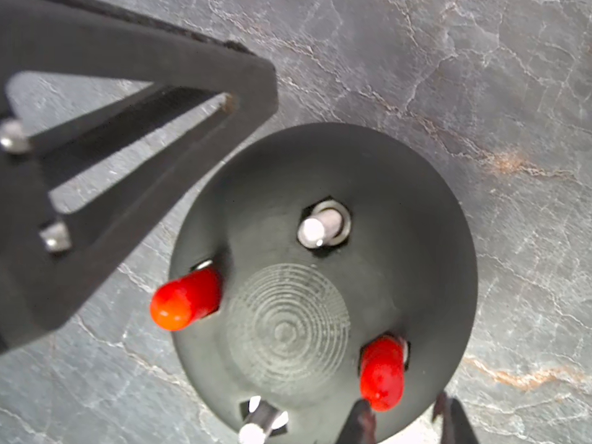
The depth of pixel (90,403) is 28.6 cm.
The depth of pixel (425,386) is 12.7 cm.
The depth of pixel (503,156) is 20.4 cm.
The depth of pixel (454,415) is 8.7 cm.
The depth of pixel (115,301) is 27.5 cm.
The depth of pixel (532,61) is 19.4 cm.
